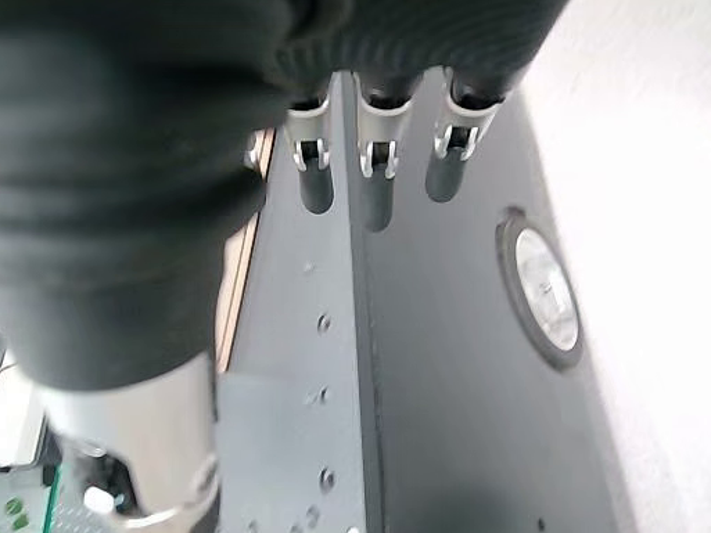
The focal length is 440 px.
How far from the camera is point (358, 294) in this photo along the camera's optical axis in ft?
0.877

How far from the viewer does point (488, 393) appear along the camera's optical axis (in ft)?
1.150

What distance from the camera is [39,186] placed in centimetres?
4.9

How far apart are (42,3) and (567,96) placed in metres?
0.881

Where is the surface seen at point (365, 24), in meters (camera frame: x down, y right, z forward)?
(-0.036, 0.001, 0.069)

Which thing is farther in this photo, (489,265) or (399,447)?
(489,265)

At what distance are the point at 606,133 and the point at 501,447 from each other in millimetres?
579

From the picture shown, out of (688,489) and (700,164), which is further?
(700,164)

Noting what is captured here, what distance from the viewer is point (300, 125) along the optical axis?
5.77 inches

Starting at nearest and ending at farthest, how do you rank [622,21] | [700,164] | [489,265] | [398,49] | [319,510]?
[398,49]
[319,510]
[489,265]
[700,164]
[622,21]

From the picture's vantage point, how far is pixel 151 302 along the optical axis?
0.062 metres

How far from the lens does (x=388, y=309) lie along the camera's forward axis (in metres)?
0.287

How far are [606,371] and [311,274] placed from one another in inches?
18.79

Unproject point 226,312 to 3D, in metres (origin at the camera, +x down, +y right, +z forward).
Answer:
(0.038, -0.109, 0.360)

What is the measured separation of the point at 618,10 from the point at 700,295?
1.645 ft

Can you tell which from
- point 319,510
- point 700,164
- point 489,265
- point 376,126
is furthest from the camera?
point 700,164

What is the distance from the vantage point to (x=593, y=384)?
0.598 meters

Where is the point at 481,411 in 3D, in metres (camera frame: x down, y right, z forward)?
(0.109, 0.094, 0.330)

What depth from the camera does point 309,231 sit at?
319 millimetres

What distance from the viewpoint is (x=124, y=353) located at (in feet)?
0.212

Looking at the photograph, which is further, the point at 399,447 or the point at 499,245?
the point at 499,245

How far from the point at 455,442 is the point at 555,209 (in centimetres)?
54.9

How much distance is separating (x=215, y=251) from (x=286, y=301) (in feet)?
0.815
